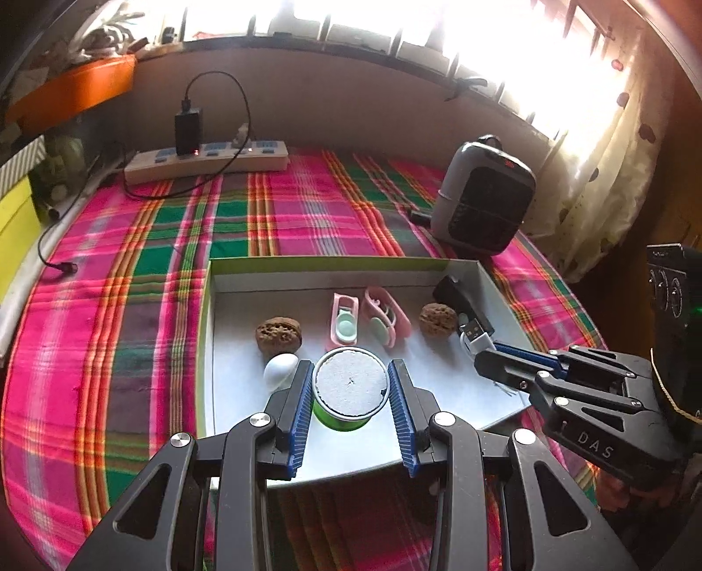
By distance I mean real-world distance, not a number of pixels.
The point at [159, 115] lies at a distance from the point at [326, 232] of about forty-four centimetres.
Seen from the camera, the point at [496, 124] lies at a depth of forty-nine centimetres.
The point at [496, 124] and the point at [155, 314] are seventy-five centimetres apart.
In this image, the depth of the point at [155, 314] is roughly seventeen centimetres.
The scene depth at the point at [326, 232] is twenty-eight centimetres.
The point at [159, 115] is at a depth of thirty-two centimetres.
